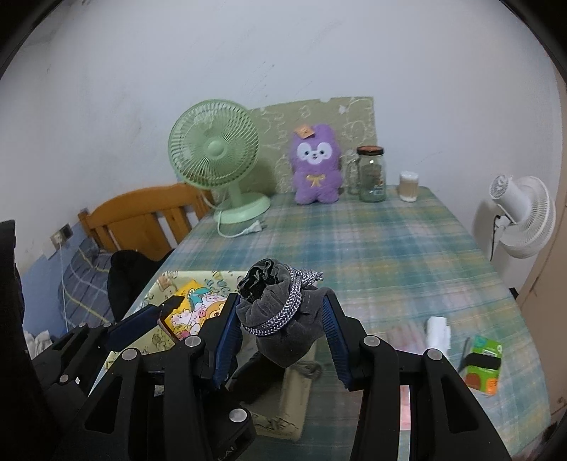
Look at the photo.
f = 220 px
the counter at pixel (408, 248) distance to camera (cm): 35.9
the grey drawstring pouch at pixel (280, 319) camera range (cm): 9.9
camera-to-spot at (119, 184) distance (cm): 74.9
